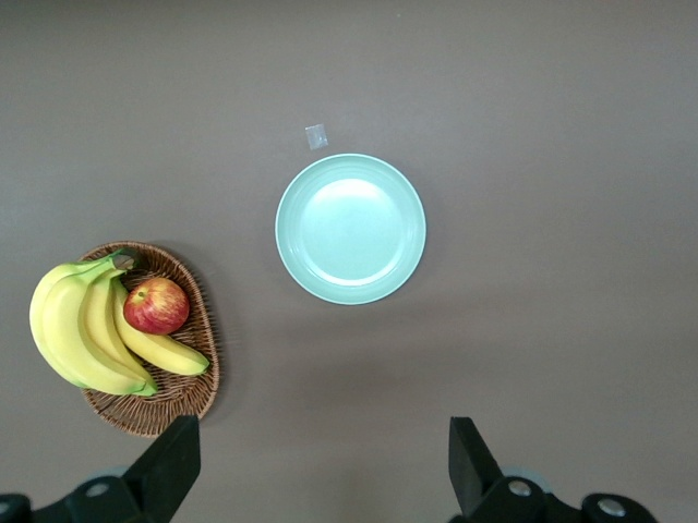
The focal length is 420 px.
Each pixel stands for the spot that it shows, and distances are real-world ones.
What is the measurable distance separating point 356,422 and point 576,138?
0.491 m

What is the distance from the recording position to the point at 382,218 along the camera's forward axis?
56.6 centimetres

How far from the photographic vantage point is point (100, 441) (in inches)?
24.71

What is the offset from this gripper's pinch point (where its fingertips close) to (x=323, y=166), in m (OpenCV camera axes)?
(-0.027, -0.192, 0.383)

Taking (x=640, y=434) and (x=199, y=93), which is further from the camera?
(x=640, y=434)

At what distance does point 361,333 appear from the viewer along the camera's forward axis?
0.593m

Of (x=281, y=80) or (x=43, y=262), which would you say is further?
(x=43, y=262)

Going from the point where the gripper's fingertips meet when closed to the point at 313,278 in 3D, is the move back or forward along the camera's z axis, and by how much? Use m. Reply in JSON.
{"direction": "forward", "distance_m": 0.406}

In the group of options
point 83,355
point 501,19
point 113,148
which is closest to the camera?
point 83,355

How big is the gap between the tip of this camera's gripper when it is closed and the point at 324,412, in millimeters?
470

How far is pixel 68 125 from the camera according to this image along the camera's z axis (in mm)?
571

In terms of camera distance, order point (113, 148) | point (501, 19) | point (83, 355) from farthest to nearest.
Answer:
1. point (113, 148)
2. point (501, 19)
3. point (83, 355)

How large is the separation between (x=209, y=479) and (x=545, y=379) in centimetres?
51.3

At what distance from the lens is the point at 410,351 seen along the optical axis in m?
0.594

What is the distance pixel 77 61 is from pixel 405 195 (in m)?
0.472

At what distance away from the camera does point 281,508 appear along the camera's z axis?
2.070 feet

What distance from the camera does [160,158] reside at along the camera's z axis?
57.2 centimetres

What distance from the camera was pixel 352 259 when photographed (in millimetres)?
573

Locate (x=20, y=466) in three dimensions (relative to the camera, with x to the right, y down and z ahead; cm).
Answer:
(-50.4, 30.5, 63.8)

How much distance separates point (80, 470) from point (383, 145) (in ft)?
2.157

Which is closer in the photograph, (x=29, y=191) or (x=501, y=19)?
(x=501, y=19)

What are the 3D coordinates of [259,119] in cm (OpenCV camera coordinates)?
(-12.4, -19.6, 56.1)

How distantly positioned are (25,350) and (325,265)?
46.2cm

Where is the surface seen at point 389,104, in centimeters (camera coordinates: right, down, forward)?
(4.9, -21.3, 55.3)

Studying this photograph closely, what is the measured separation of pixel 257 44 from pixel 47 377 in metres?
0.564

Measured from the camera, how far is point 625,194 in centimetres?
55.7

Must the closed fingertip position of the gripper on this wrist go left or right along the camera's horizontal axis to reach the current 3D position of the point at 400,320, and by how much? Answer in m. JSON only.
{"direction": "right", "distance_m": 0.078}
